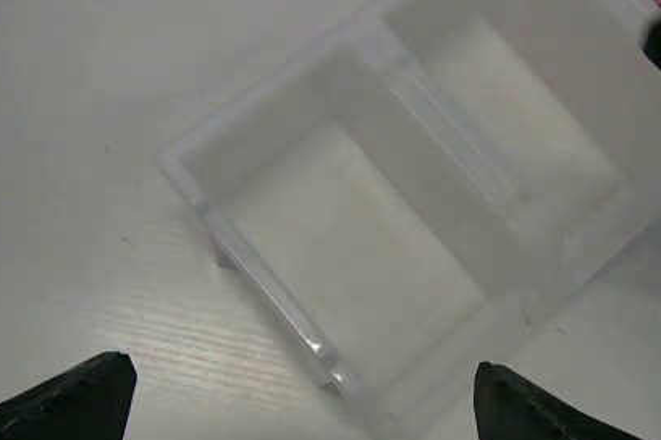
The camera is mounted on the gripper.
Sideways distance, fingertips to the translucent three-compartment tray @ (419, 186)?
Right 0.056 metres.
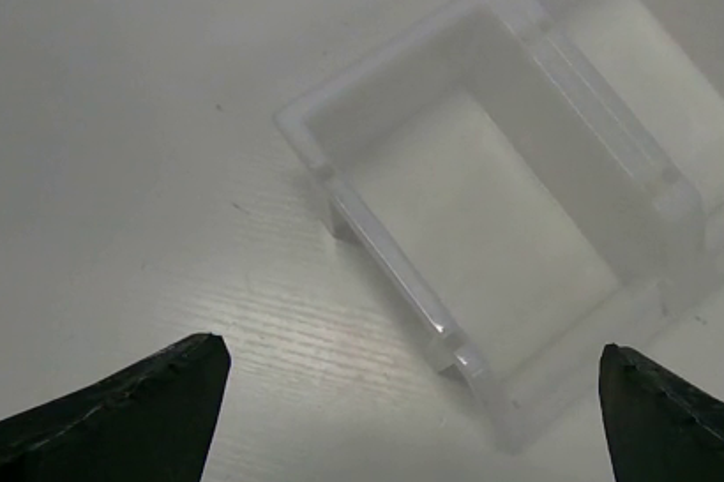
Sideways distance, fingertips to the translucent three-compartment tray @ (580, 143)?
Right 0.071 metres.
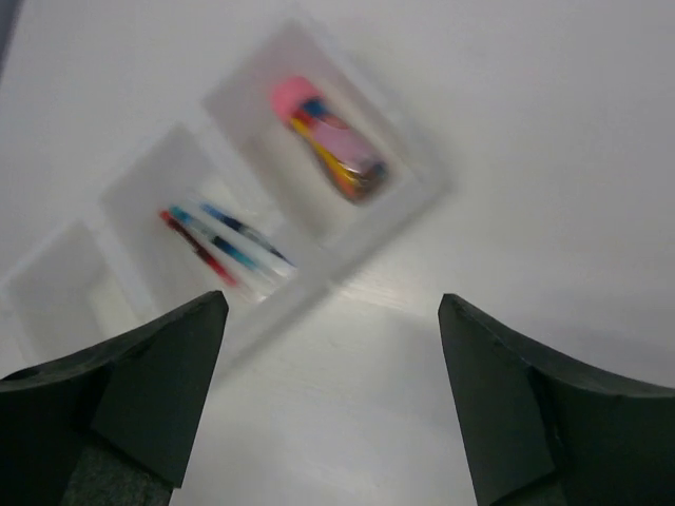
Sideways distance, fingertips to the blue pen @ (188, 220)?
Left 0.149 metres.
